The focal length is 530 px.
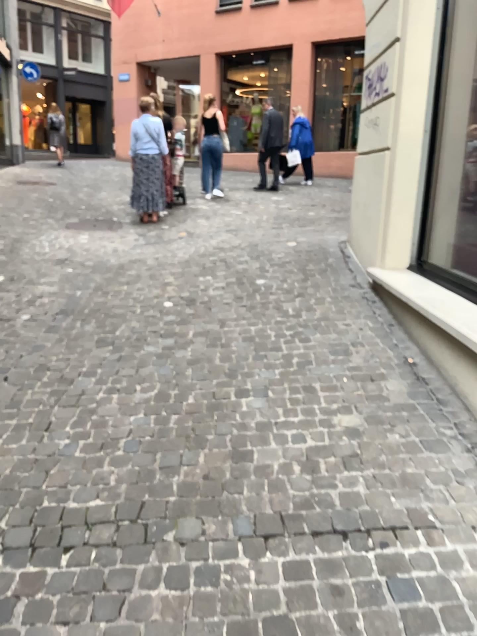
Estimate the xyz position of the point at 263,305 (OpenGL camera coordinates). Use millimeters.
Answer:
(190, 40, -3924)

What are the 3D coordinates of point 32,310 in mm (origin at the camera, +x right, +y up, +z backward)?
(-1551, 3, -4027)

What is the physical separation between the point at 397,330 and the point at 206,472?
1.80m

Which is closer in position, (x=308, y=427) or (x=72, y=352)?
(x=308, y=427)

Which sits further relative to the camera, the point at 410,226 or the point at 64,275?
the point at 64,275

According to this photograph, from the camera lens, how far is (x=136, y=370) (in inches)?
120

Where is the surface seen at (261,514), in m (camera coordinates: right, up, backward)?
(0.08, -0.73, -1.92)

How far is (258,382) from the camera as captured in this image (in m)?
2.84

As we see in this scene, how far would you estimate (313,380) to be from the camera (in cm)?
285

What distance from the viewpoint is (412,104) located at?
381 centimetres

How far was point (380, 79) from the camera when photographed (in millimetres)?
4180

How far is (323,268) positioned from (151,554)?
3375mm

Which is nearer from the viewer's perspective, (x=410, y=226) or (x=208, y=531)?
(x=208, y=531)

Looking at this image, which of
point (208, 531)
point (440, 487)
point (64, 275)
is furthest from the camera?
point (64, 275)

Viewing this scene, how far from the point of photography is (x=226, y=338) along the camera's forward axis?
341 centimetres

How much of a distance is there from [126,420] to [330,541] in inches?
45.5

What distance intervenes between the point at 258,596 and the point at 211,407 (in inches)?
44.0

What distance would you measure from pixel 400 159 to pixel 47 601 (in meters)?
3.54

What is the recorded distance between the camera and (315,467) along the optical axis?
216 cm

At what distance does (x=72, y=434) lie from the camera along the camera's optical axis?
7.99 feet

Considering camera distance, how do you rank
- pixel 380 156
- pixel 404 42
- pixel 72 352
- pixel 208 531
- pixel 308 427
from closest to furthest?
pixel 208 531 < pixel 308 427 < pixel 72 352 < pixel 404 42 < pixel 380 156

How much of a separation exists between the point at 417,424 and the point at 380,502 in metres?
0.58

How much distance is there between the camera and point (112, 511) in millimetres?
1949
